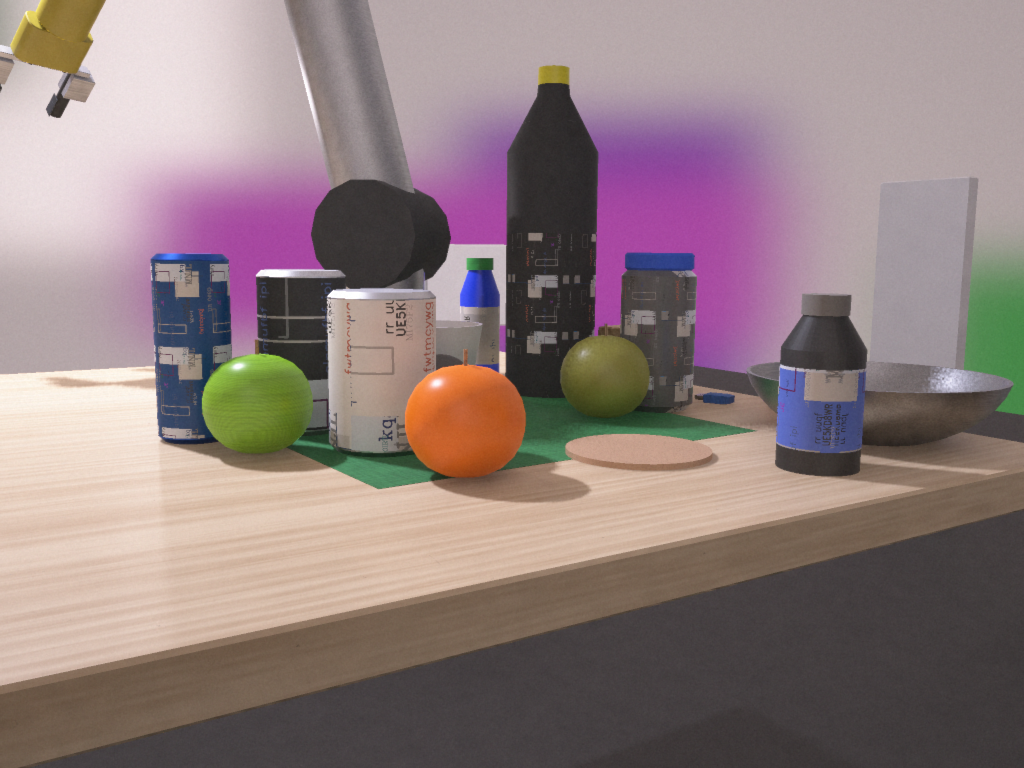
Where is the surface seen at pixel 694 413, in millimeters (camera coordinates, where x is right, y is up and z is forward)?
(159, -26, 811)

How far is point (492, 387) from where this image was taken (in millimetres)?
547

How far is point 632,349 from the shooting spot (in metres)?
0.761

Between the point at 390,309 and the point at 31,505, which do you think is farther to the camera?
the point at 390,309

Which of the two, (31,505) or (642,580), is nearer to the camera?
(642,580)

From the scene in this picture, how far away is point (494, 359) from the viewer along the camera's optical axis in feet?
3.375

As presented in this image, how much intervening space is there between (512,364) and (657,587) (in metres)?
0.480

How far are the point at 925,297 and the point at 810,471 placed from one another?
100.62 inches

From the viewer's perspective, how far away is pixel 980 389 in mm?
722

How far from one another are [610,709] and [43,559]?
57.12 inches

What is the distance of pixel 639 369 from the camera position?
0.756 metres

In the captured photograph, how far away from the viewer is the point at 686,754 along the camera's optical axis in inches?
61.40

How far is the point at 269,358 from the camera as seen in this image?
0.620 m

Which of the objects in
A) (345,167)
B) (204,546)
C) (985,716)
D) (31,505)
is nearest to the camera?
(204,546)

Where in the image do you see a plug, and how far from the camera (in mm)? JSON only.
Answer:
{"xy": [716, 398], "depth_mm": 862}

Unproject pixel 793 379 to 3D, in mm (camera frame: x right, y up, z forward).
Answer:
(177, 3, 587)

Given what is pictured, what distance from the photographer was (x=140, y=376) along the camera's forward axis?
1012 millimetres

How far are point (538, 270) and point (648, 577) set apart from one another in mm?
478
